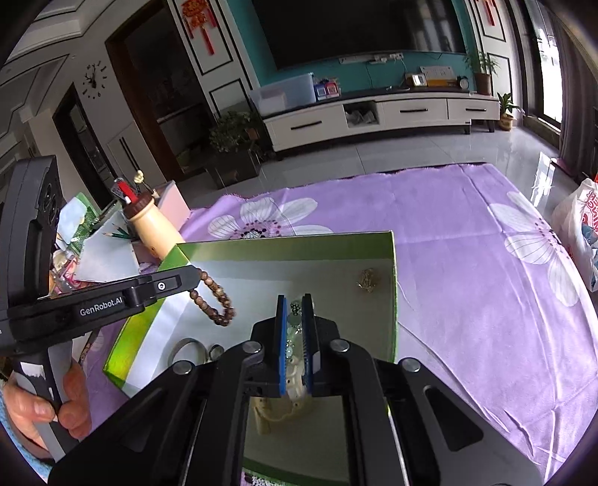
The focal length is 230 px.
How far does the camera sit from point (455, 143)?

130.2 centimetres

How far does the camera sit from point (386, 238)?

19.6 centimetres

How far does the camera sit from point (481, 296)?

18.1 centimetres

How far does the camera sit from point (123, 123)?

178.2 centimetres

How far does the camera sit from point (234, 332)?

24.7 centimetres

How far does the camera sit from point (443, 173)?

35.5 centimetres

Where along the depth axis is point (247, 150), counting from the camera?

155.0 centimetres

